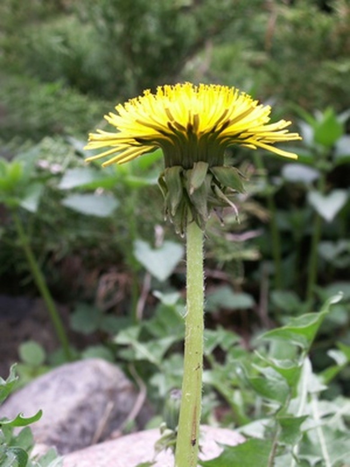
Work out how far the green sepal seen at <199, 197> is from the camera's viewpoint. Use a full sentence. The green sepal seen at <199, 197> is at a depth of 20.4 cm.
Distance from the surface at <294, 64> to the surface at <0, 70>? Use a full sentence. The vector from the surface at <0, 70> to the surface at <294, 64> has a length of 14.2 cm.
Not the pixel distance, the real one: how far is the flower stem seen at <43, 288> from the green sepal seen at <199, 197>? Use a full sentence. A straight line from the flower stem seen at <43, 288> to the green sepal seen at <199, 197> would be 17.8 cm long.
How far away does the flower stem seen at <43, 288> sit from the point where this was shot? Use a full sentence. The depth of the flower stem seen at <43, 288> is 37.2 cm.
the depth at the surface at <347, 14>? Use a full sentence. The depth of the surface at <347, 14> is 47.7 cm.
